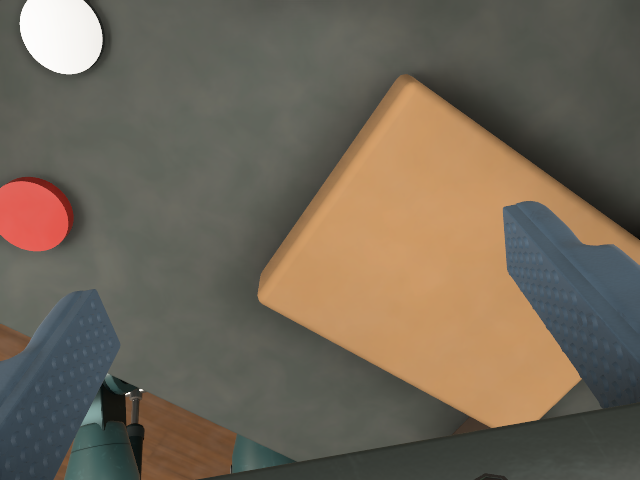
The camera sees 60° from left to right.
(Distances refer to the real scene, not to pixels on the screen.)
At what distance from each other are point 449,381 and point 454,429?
0.395ft

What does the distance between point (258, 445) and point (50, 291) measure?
424 millimetres

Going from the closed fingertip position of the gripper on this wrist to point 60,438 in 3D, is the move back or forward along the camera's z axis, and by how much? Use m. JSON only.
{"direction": "back", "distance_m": 0.030}

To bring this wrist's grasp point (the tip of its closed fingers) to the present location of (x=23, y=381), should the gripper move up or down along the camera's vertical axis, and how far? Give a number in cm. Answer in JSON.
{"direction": "down", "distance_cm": 1.9}

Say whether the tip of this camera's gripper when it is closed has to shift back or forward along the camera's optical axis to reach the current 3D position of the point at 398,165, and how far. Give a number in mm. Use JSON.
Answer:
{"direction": "forward", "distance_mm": 266}

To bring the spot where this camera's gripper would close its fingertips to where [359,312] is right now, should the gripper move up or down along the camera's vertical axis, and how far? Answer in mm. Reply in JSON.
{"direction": "down", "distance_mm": 51}

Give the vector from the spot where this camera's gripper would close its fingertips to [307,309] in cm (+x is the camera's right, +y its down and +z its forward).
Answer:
(-0.6, 4.8, 31.7)

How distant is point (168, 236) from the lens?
49.2 centimetres

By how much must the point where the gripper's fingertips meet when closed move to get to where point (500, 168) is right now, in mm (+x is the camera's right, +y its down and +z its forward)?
(142, -65, 269)

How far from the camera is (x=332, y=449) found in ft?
1.98

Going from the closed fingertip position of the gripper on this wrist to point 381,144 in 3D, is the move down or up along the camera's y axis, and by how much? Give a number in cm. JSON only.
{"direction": "up", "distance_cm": 8.2}

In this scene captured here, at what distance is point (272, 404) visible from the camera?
0.57 m

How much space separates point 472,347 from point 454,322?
33 mm

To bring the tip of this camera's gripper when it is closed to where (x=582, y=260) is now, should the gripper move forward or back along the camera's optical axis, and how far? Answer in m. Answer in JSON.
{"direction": "back", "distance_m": 0.041}

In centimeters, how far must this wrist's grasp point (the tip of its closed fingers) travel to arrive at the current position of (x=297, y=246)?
29.4

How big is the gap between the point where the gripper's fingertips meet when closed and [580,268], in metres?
0.07

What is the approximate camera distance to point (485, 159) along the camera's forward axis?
0.42 metres

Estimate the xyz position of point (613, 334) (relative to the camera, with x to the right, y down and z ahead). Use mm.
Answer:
(49, 16, 92)

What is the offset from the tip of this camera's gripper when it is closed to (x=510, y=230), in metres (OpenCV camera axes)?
(0.053, -0.013, -0.014)

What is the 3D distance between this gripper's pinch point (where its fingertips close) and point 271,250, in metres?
0.35
